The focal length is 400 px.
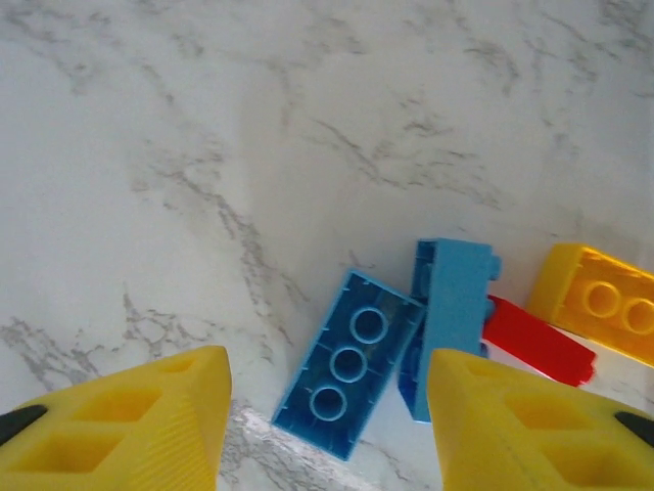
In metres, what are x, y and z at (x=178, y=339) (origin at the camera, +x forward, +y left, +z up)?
(0.167, 0.062, -0.040)

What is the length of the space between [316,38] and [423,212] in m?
0.085

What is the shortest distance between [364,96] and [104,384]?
14.0 centimetres

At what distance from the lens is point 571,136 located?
0.546 feet

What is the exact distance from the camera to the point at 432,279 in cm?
13.6

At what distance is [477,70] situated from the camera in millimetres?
166

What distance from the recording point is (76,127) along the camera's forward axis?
0.547 ft

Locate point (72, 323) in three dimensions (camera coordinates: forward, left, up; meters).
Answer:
(0.167, 0.107, -0.034)

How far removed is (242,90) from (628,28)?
164 millimetres

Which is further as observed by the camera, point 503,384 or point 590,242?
point 590,242

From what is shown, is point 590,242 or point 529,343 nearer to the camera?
point 529,343

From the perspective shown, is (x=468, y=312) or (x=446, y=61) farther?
(x=446, y=61)

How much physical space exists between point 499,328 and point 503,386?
2.77 inches

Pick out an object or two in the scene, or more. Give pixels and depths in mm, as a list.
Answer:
- upside-down blue brick (354, 360): 149 mm

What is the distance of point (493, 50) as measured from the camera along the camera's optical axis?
0.546 feet

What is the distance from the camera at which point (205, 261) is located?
0.167 m

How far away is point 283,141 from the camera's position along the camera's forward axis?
0.167 meters

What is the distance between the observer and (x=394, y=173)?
0.167 m
